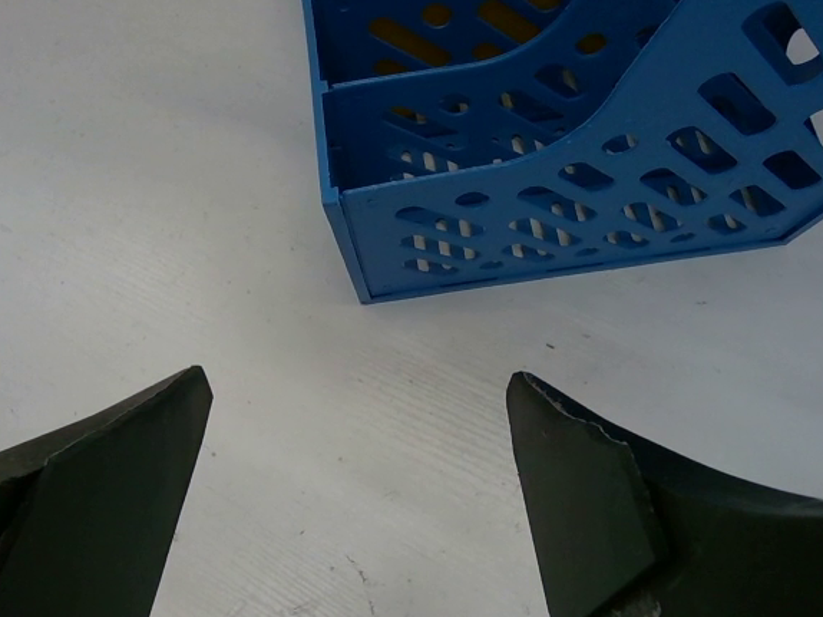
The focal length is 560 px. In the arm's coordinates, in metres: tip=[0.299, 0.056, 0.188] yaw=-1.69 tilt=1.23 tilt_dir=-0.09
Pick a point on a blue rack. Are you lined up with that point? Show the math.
Blue rack: pixel (614, 119)
Spot straight below the gripper: (389, 455)
Offset right in the picture ≈ 0.086 m
Offset up in the picture ≈ 0.098 m
Picture right, in the arm's axes = (cos(yaw), sin(yaw)) = (cos(-1.69), sin(-1.69)) = (-0.119, -0.993)
Picture up, in the arm's axes = (-sin(yaw), cos(yaw)) = (0.993, -0.119)
Move = offset right × picture right + offset up × picture up = 0.086 × (-0.119, -0.993) + 0.098 × (0.993, -0.119) = (0.087, -0.097) m
New position = tip + move = (0.299, 0.056) + (0.087, -0.097) = (0.386, -0.041) m
Distance to move = √(0.087² + (-0.097)²) = 0.130 m
Lined up (within 0.02 m)? 0.130 ≥ 0.02, so no
